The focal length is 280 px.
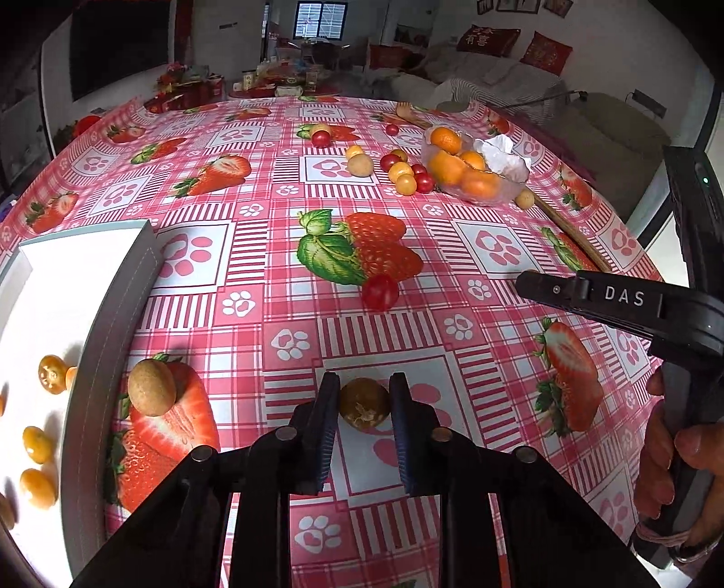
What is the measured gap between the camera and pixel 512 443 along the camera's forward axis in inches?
4.86

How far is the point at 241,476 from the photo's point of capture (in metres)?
0.064

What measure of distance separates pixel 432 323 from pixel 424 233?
86 mm

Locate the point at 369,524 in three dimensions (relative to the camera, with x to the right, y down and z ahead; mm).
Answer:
(2, 92, 94)

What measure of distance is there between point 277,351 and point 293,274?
0.053m

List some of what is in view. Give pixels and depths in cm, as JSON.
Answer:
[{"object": "strawberry-print tablecloth", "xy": [453, 253], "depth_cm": 20.5}, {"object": "brown longan", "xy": [365, 402], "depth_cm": 11.0}]

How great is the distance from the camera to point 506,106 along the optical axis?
1.025 meters

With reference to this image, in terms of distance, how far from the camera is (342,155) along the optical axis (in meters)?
0.284

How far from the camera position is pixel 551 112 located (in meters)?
1.052

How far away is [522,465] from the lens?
0.060 metres

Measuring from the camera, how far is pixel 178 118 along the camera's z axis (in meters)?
0.359

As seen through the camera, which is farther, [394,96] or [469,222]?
[394,96]

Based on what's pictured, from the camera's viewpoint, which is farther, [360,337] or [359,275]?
[359,275]

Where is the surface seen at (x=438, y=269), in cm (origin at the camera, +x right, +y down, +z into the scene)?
(5.1, -2.8, 19.0)

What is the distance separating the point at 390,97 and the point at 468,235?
258.2cm

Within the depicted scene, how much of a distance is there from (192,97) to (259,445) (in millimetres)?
3616

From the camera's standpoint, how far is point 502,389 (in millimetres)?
143

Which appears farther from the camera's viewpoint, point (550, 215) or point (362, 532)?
point (550, 215)
